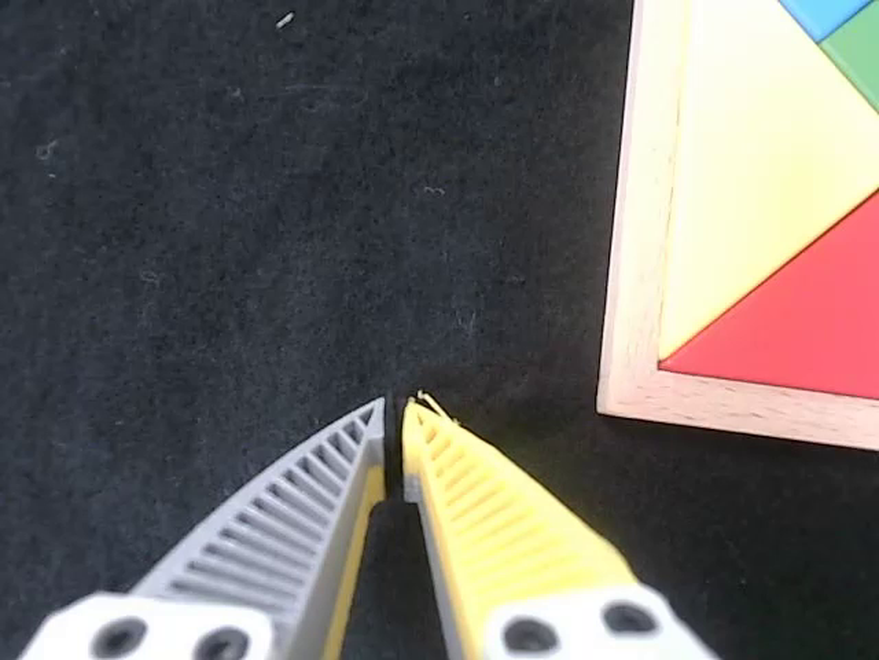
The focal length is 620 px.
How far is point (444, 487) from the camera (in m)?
0.105
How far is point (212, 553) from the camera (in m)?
0.088
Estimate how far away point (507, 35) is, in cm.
14.2
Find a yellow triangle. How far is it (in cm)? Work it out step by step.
Pixel: (776, 134)
Opposite edges: (676, 175), (868, 194)
Span in pixels = √((868 − 676)² + (194 − 175)²) = 193 px
Actual span ≈ 4.1 cm
Depth = focal length × actual span / span in pixels = 620 × 4.1 / 193 = 13.2 cm
